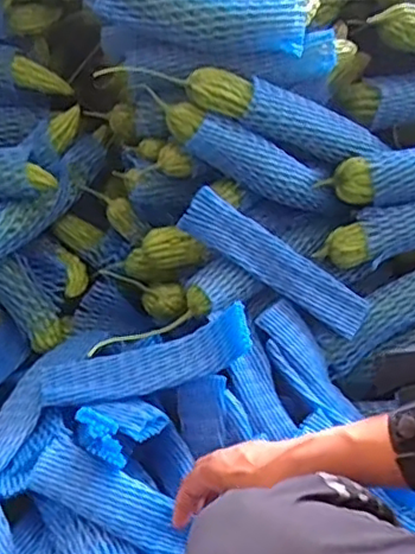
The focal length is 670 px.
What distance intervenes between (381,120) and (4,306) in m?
0.511

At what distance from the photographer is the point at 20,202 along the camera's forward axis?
0.761 m

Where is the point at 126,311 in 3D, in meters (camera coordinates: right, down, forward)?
(-0.102, 0.044, 0.841)

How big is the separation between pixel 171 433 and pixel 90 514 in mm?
132

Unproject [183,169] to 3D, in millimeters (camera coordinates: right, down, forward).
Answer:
(-28, -124, 777)

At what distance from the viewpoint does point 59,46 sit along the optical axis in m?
0.944

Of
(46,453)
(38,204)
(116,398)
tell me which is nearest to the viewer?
(46,453)

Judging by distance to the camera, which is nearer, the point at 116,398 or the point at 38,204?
the point at 116,398

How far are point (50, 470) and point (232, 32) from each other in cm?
48.2

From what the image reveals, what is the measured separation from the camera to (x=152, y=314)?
0.846 meters

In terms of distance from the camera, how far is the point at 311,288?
0.769 m

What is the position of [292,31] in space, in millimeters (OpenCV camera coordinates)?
(89, -257, 712)

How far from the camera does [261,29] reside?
2.328 feet

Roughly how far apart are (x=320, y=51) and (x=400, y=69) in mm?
150

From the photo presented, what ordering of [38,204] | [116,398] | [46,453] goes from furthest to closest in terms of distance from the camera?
[38,204] → [116,398] → [46,453]

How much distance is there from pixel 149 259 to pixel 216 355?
0.147 m

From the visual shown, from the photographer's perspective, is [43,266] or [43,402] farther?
[43,266]

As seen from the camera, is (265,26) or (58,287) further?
(58,287)

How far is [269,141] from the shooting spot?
2.491 feet

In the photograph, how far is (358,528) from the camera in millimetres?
419

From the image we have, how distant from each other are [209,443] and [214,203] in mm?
260

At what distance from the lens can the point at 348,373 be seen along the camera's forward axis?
0.789m

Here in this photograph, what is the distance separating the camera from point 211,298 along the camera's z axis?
0.749 meters
